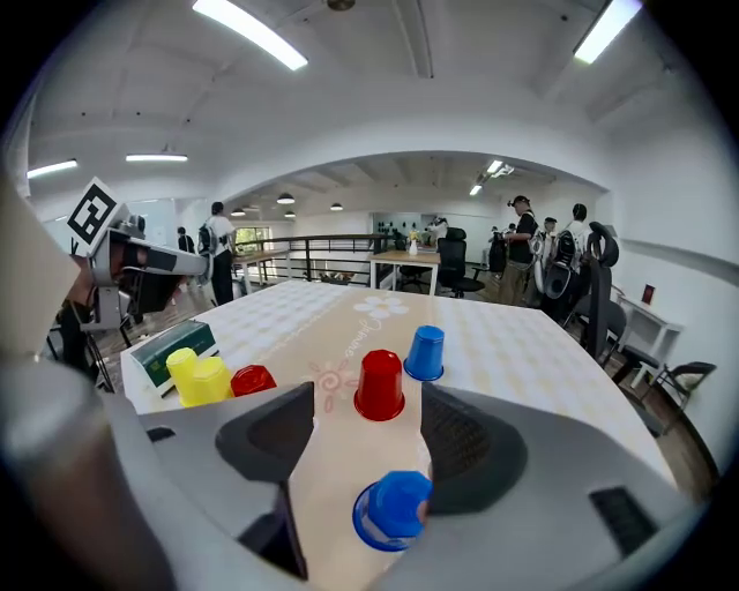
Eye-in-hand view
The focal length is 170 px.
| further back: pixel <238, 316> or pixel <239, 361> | pixel <238, 316> |
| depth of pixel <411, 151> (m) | 1.77 |
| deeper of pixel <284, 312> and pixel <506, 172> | pixel <506, 172> |
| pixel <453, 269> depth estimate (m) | 2.03 |
